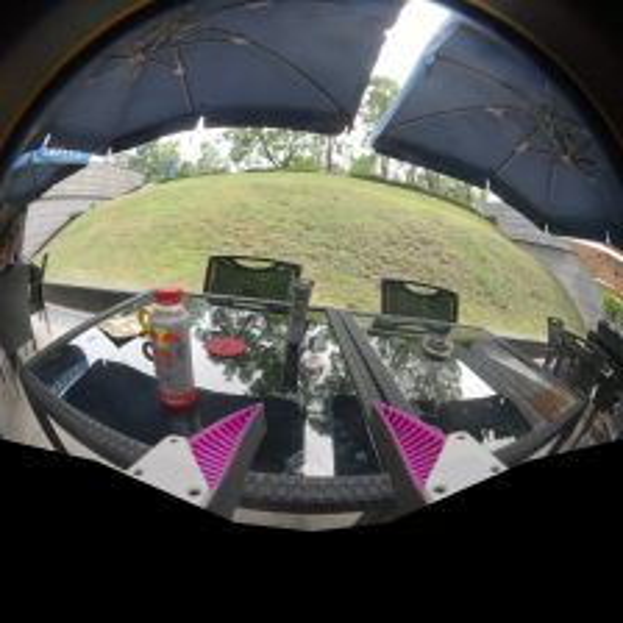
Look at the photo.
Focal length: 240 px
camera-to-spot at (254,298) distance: 0.971 metres.
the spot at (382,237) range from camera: 3.944 metres.
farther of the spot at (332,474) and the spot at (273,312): The spot at (273,312).
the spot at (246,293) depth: 1.133 metres.
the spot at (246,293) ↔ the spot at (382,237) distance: 3.408 metres.
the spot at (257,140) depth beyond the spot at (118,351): 3.334 metres.
